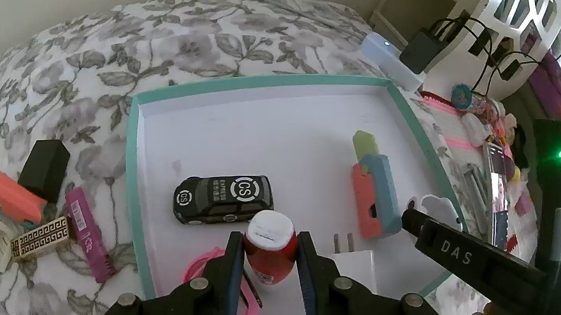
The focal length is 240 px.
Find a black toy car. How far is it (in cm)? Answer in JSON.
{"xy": [224, 198], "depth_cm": 15.4}
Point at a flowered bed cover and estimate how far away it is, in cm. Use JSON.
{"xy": [190, 27], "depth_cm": 27.5}
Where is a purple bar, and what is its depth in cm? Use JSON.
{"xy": [87, 233], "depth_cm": 14.2}
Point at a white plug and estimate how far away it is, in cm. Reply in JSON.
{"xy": [353, 258], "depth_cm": 15.4}
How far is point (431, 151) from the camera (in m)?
0.225
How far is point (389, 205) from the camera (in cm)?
16.2
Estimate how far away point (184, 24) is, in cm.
27.6
